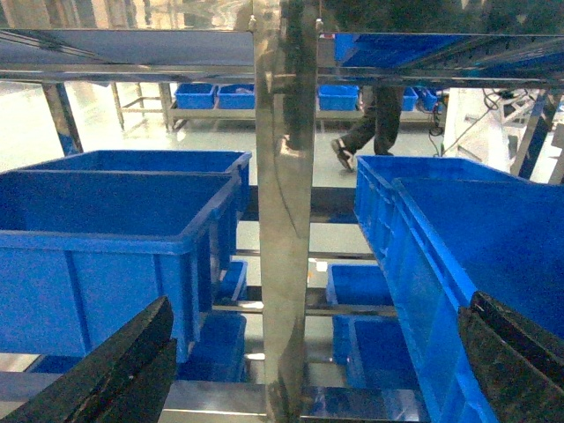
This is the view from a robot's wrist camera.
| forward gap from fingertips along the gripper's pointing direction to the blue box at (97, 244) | 23.8 centimetres |
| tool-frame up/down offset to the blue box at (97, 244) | 14.3 centimetres down |
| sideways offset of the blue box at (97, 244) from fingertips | 21.1 centimetres left |
